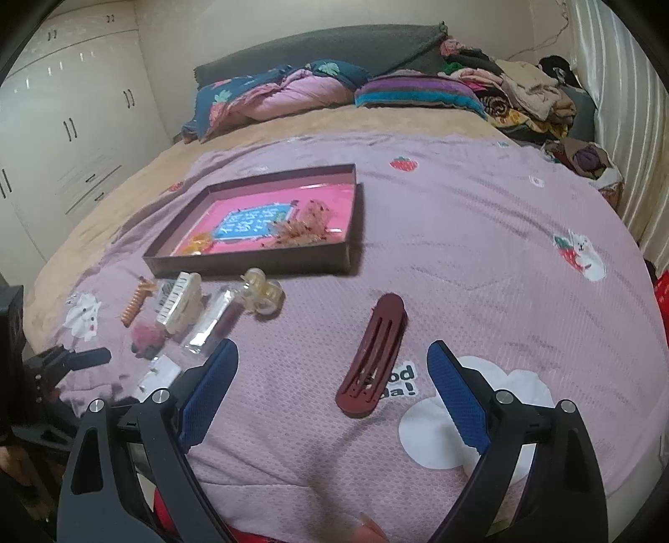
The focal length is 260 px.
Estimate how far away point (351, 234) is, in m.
0.32
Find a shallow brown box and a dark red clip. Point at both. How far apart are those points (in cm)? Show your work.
Shallow brown box: pixel (328, 257), depth ≈ 26.4 cm
Dark red clip: pixel (363, 385), depth ≈ 18.3 cm
Difference across the image ≈ 10.6 cm
Depth difference = 26.4 − 18.3 = 8.1 cm
Total distance = √(difference across the image² + depth difference²) = √(10.6² + 8.1²) = 13.3 cm
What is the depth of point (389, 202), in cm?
36.0
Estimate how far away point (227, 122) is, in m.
1.15
